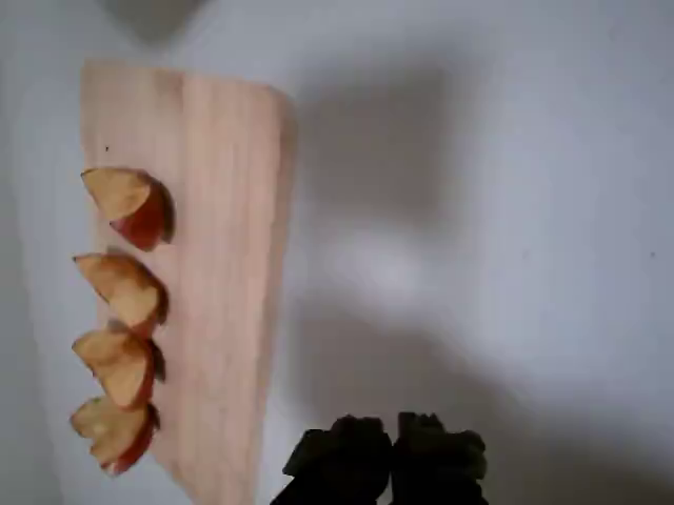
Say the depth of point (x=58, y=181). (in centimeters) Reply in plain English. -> The z-distance from the camera to point (x=58, y=181) is 28.7 cm.
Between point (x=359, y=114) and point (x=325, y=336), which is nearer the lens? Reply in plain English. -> Between point (x=325, y=336) and point (x=359, y=114), the one that comes first in depth is point (x=359, y=114).
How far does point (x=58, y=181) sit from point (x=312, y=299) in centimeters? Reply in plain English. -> Going straight from point (x=312, y=299) to point (x=58, y=181) covers 26.1 cm.
